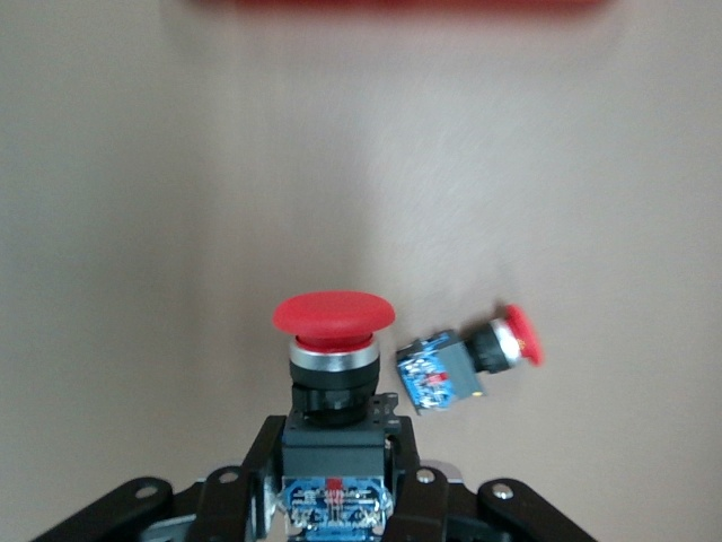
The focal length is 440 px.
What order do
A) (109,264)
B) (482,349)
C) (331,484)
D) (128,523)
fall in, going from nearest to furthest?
(128,523) < (331,484) < (482,349) < (109,264)

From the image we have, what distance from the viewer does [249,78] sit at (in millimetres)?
248

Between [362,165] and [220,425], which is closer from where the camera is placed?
[362,165]

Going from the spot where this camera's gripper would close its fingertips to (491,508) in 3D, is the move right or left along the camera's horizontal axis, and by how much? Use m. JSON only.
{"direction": "right", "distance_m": 0.040}

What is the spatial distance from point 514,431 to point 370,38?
0.822ft

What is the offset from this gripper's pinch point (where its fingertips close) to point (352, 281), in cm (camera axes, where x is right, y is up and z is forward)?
(0.3, 5.9, 9.9)

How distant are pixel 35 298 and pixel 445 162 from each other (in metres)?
0.26

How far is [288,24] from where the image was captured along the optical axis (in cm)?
24.4

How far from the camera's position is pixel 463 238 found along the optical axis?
25.9cm

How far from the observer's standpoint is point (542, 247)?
0.26 meters

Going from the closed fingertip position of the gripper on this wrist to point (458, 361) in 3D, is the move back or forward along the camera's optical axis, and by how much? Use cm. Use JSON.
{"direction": "forward", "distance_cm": 7.5}

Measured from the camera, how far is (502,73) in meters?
0.25

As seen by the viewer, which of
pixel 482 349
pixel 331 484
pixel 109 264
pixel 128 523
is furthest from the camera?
pixel 109 264

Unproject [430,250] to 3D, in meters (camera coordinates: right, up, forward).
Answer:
(0.039, 0.015, 0.260)

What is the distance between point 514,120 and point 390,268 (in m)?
0.11

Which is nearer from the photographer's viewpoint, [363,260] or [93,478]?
[363,260]

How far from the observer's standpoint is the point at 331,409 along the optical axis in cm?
13.3

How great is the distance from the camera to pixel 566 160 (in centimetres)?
25.2

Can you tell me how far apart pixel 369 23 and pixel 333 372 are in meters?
0.20

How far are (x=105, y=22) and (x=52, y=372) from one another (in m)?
0.21

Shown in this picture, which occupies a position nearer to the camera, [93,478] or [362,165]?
[362,165]

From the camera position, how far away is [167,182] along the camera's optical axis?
256 millimetres

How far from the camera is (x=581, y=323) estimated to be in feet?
0.87

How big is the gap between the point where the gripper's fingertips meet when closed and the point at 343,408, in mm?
38

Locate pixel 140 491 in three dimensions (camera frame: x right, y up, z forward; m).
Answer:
(-0.055, -0.053, 0.107)

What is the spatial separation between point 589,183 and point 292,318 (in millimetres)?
205

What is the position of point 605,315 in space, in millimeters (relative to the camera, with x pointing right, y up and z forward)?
(146, -24, 263)
